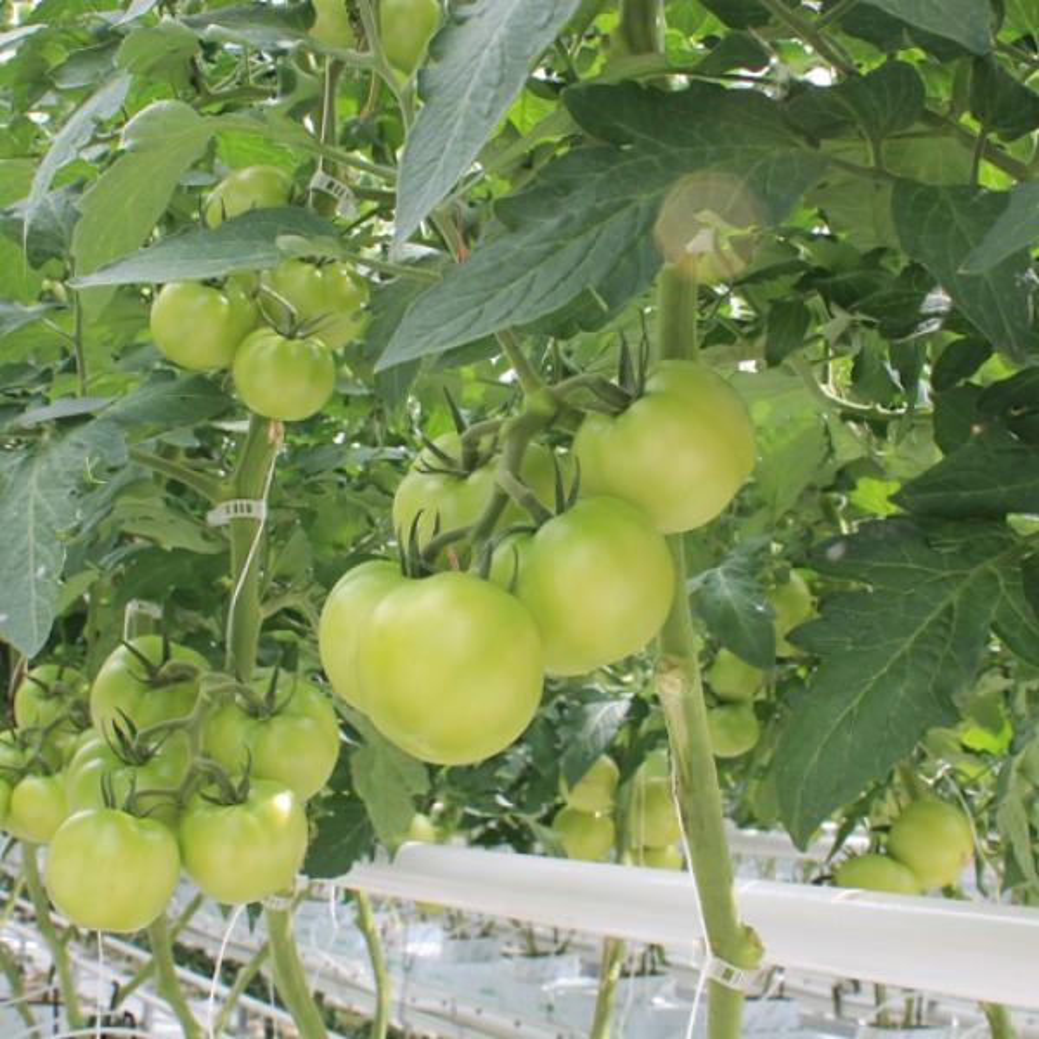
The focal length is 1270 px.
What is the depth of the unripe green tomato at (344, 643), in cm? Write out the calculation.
Opposite edges: (385, 560), (342, 700)
Real size ≈ 6.2 cm
Size in the image = √((385 - 342)² + (700 - 560)²) = 146 px
Distance = focal length × real size / size in the image = 1270 × 6.2 / 146 = 53.9 cm
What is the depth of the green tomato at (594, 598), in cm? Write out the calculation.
Opposite edges: (582, 499), (582, 676)
Real size ≈ 7.0 cm
Size in the image = 676 - 499 = 177 px
Distance = focal length × real size / size in the image = 1270 × 7.0 / 177 = 50.2 cm
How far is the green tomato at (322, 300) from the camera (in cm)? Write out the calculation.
Opposite edges: (289, 260), (355, 339)
Real size ≈ 7.2 cm
Size in the image = √((355 - 289)² + (339 - 260)²) = 103 px
Distance = focal length × real size / size in the image = 1270 × 7.2 / 103 = 88.8 cm
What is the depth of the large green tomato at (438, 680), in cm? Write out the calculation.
Opposite edges: (449, 572), (449, 766)
Real size ≈ 7.3 cm
Size in the image = 766 - 572 = 194 px
Distance = focal length × real size / size in the image = 1270 × 7.3 / 194 = 47.8 cm
